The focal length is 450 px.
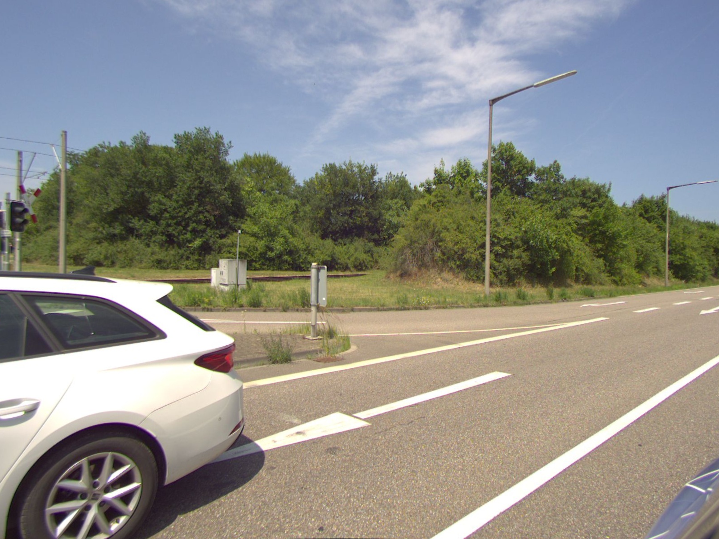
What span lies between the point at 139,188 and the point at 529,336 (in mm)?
39454

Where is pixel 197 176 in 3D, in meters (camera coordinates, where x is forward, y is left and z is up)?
(40.05, 14.83, 8.19)

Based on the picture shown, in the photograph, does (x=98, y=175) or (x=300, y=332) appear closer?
(x=300, y=332)

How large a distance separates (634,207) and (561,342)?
49142mm

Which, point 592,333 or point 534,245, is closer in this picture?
point 592,333

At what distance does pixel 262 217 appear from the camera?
4312cm

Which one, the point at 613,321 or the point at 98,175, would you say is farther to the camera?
the point at 98,175

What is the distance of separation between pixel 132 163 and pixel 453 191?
3092cm

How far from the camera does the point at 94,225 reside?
3899 centimetres

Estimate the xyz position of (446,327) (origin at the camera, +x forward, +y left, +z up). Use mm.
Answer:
(11394, -2197, -1418)

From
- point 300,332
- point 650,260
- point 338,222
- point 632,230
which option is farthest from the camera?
point 338,222

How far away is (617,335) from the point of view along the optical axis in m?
10.5

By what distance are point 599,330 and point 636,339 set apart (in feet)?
4.62

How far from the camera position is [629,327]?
1196cm

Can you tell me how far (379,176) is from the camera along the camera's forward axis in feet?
192

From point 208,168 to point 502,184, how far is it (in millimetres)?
26681

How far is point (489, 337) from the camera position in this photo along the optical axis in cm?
991

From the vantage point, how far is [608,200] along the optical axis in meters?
38.8

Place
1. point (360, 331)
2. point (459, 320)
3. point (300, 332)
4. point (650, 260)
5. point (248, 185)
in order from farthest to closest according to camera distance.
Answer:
point (248, 185) → point (650, 260) → point (459, 320) → point (360, 331) → point (300, 332)

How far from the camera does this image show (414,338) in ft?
31.3

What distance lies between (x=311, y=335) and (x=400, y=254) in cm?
2190

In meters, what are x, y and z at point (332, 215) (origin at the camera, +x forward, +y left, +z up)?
(55.00, 3.31, 6.44)

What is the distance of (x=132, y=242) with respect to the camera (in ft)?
129
